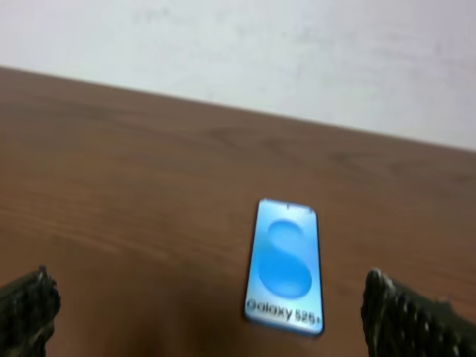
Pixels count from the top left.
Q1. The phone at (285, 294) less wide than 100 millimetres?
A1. Yes

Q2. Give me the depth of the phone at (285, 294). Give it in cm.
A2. About 30.9 centimetres

